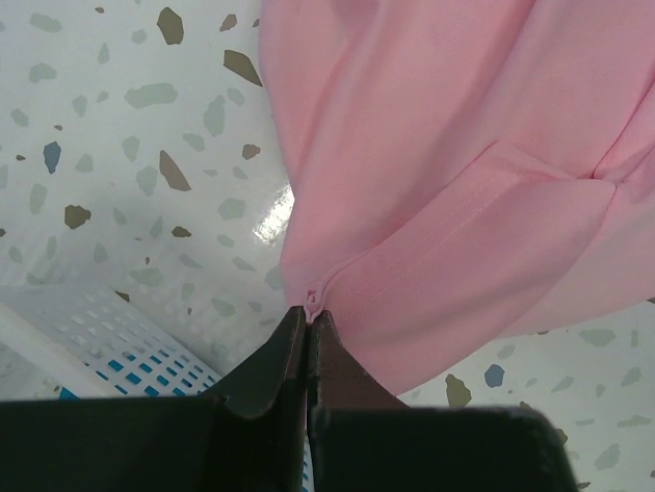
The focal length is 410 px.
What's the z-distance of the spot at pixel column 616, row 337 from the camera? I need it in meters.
0.232
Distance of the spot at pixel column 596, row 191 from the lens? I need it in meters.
0.209
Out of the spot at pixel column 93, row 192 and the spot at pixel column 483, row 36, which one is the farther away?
spot at pixel column 93, row 192
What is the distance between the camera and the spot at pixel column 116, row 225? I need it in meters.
0.257
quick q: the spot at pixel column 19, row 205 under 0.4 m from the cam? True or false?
True.
